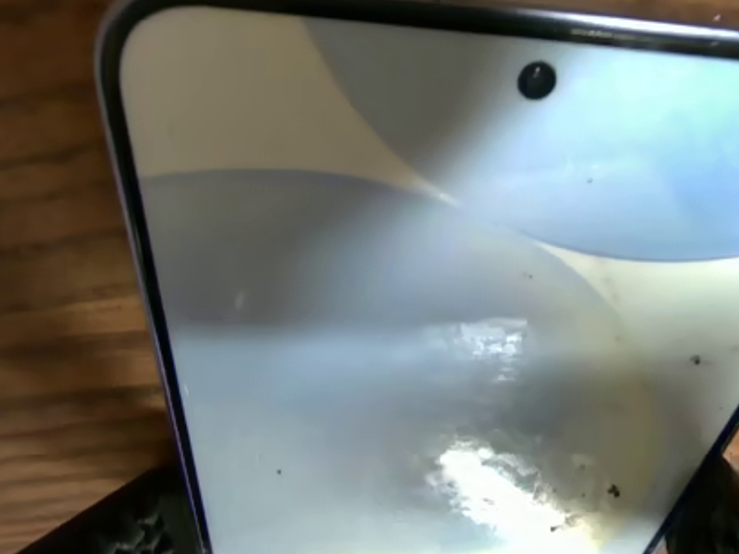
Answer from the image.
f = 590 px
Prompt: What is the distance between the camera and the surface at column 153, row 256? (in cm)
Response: Roughly 6.4 cm from the viewpoint.

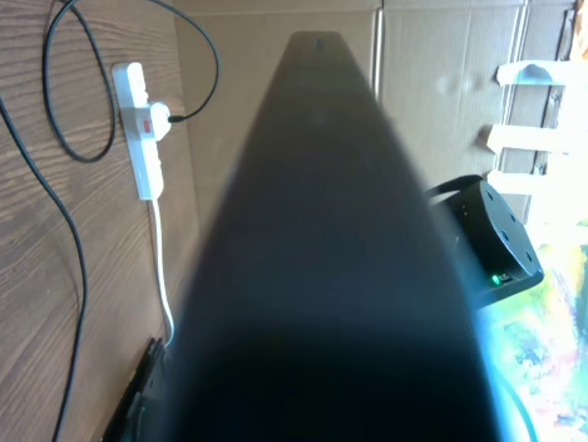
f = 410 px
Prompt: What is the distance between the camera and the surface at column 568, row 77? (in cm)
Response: Roughly 93.2 cm from the viewpoint.

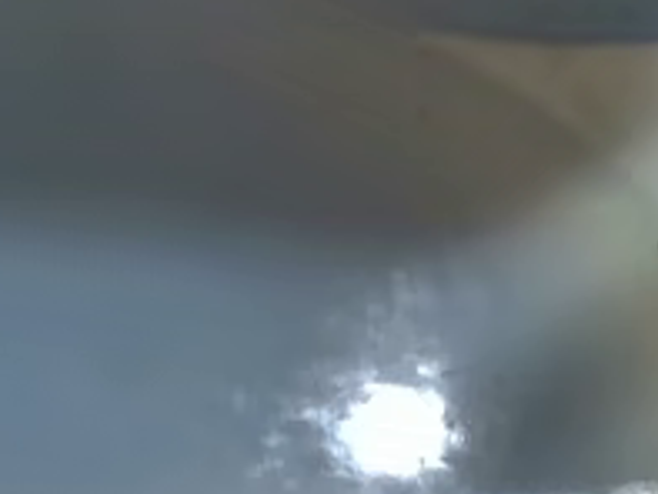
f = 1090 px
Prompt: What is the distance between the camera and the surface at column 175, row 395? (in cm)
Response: Roughly 7.5 cm from the viewpoint.

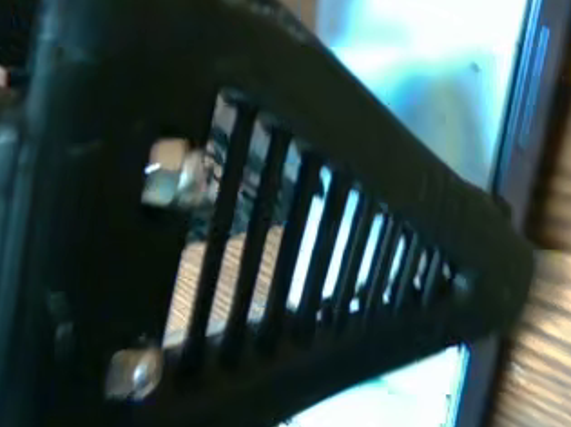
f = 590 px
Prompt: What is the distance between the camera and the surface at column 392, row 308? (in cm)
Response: Roughly 8.5 cm from the viewpoint.

